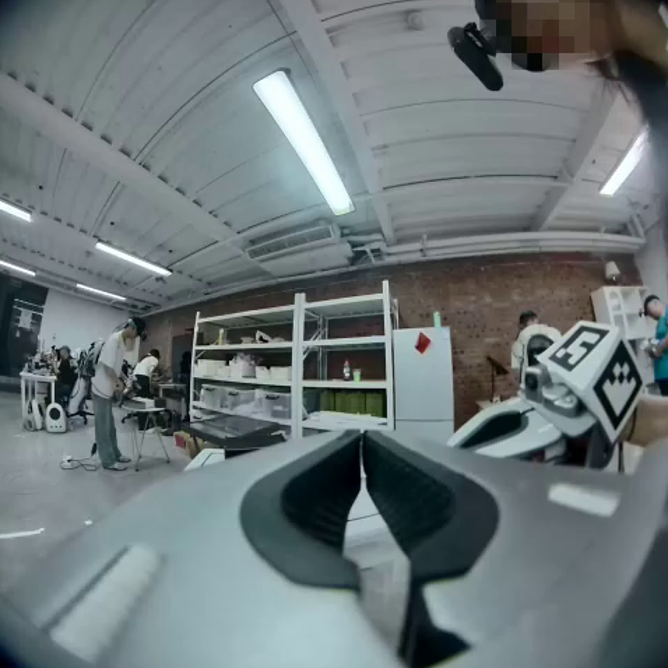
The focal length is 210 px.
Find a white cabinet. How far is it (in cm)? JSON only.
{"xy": [422, 376], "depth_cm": 183.4}
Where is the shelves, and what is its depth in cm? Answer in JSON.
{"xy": [298, 368], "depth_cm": 215.8}
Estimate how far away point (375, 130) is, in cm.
131.3
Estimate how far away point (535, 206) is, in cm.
190.1
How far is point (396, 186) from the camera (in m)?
1.914
